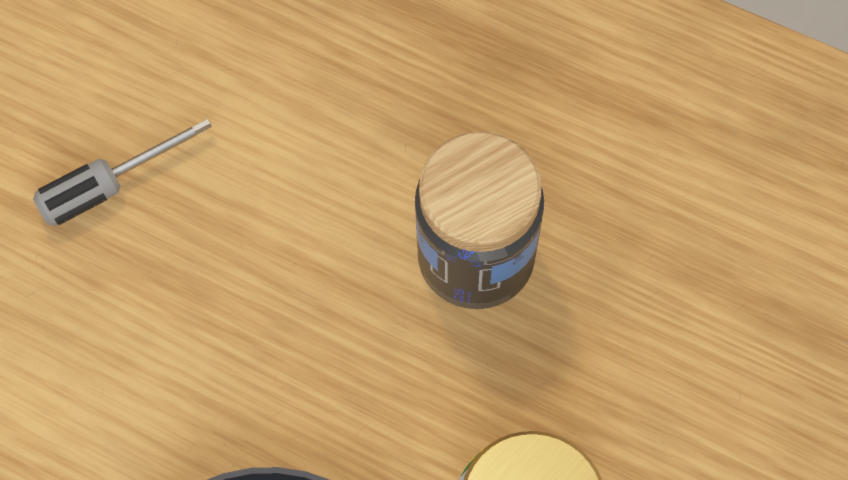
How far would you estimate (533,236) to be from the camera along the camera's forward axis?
27.03 inches

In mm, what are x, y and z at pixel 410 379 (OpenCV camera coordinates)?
(-7, 74, 742)

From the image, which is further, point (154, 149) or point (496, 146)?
point (154, 149)

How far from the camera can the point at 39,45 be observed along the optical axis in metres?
0.818

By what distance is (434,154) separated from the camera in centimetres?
67.9

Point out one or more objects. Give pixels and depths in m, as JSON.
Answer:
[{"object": "jar", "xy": [478, 219], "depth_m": 0.666}]

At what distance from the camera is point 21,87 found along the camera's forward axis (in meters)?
0.808

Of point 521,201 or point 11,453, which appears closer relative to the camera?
point 521,201

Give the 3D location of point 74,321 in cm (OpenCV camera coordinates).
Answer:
(-19.0, 4.4, 75.6)

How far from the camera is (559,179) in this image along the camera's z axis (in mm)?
782

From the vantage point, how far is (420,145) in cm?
79.1

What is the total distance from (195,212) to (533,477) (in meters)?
0.272

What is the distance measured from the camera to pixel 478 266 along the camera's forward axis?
68.6 centimetres

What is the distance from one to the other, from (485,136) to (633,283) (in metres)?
0.137

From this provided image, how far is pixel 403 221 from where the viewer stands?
775 mm

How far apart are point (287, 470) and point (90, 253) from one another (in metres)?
0.179

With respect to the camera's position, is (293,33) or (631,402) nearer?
(631,402)

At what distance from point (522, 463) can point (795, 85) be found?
1.041 ft
